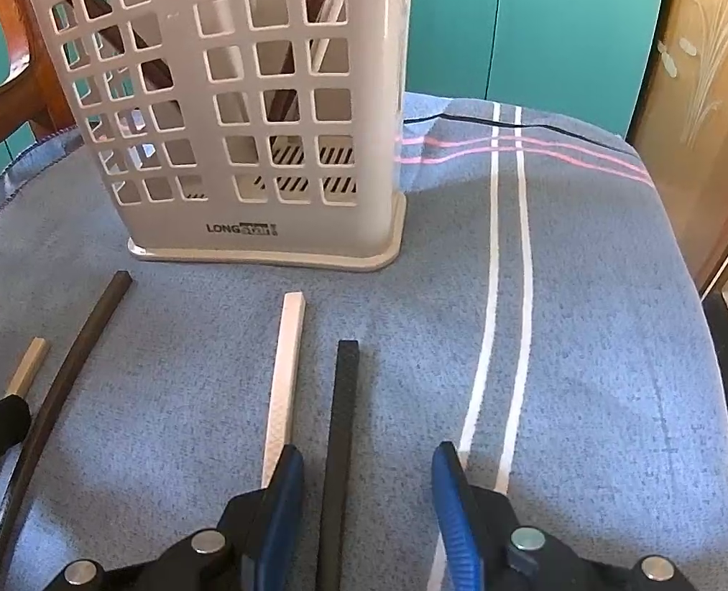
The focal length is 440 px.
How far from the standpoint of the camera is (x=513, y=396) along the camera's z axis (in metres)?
0.13

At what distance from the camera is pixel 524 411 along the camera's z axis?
127 mm

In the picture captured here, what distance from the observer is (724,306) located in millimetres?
792

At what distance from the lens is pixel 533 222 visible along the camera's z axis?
184mm

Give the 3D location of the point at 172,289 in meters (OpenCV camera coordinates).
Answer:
(-0.082, -0.004, 0.177)

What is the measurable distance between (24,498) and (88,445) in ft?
0.11

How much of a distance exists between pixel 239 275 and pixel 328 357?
59 mm

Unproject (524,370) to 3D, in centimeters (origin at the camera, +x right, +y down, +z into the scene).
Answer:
(5.3, 2.4, 13.7)

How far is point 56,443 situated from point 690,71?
1.17m

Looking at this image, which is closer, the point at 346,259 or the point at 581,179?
the point at 346,259

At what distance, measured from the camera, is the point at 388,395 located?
0.14 metres

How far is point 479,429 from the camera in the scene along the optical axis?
12.5cm

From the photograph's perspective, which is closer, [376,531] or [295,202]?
[376,531]

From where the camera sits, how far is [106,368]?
0.485 feet

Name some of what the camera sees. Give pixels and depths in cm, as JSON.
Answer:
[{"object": "white stick", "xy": [284, 375], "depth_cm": 13.9}, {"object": "white plastic utensil basket", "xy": [247, 95], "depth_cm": 13.4}, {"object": "black stick", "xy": [336, 476], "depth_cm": 11.6}, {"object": "dark brown stick", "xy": [66, 369], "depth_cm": 14.3}, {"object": "beige stick", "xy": [27, 365], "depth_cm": 14.4}]

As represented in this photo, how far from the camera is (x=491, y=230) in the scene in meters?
0.18

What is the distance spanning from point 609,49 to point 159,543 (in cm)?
128.2

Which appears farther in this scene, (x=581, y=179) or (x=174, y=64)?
(x=581, y=179)
